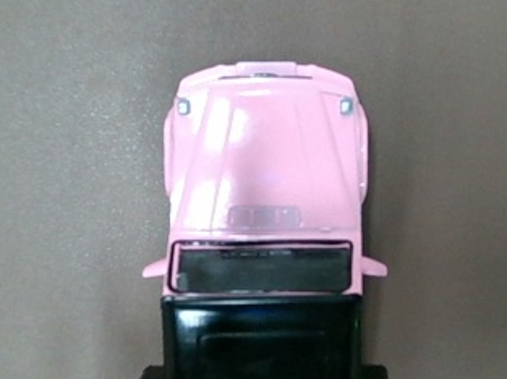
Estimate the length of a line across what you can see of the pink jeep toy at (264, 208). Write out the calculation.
Physical size ≈ 5.7 cm
Edges: (263, 62), (265, 292)
Size in pixels = √((265 - 263)² + (292 - 62)²) = 230 px
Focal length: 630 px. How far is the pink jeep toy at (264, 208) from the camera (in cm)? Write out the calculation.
Depth = focal length × physical size / size in pixels = 630 × 5.7 / 230 = 15.6 cm
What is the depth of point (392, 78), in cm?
18.0
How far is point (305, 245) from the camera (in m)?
0.151
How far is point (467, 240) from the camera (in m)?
0.183
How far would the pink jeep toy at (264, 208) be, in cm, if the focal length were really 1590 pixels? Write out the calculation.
Depth = focal length × physical size / size in pixels = 1590 × 5.7 / 230 = 39.4 cm
